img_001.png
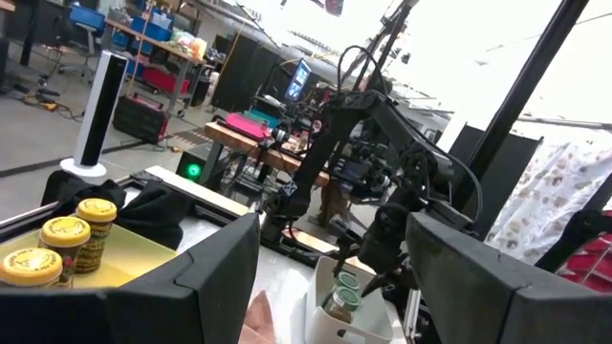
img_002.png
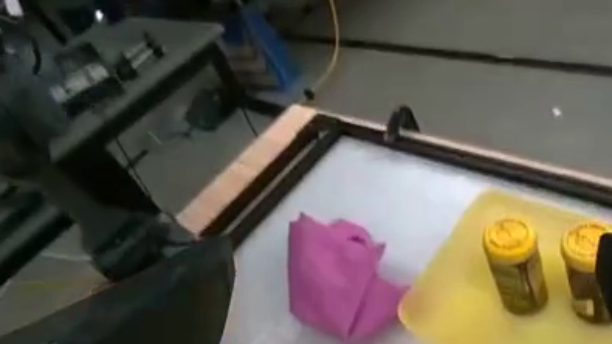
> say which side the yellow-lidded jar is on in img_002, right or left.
Right
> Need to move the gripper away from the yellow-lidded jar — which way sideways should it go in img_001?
Right
